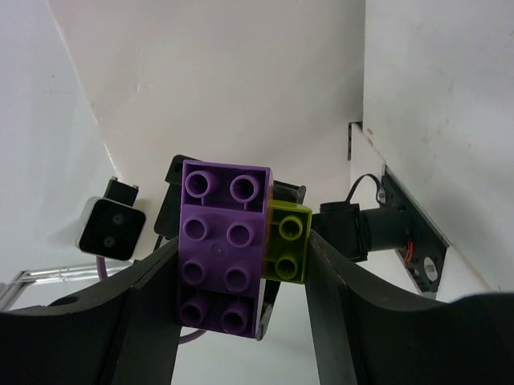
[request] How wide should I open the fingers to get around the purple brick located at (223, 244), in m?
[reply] ~0.031 m
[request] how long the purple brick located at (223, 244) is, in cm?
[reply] ~6.1 cm
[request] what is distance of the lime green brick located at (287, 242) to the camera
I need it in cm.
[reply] ~13.0 cm
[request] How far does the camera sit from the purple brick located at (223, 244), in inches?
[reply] ~4.4 in
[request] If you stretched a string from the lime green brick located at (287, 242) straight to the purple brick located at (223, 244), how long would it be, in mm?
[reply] ~30 mm
